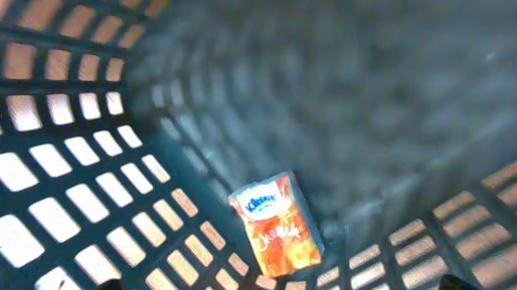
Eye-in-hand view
Edge to edge, how wide is the orange tissue pack? (Unit: centimetres) No need to be exact. Reply in plain English.
The true width of the orange tissue pack is 5 centimeters.
Looking at this picture, how long is the orange tissue pack? (Unit: centimetres) No need to be exact. Reply in plain English.
From one end to the other, the orange tissue pack is roughly 8 centimeters.
